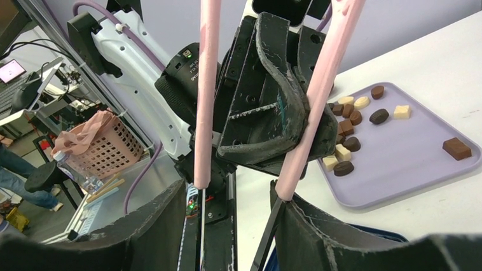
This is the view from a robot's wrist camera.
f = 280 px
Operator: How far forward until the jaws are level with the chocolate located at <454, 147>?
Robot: 19.0 centimeters
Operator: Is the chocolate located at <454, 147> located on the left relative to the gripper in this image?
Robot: no
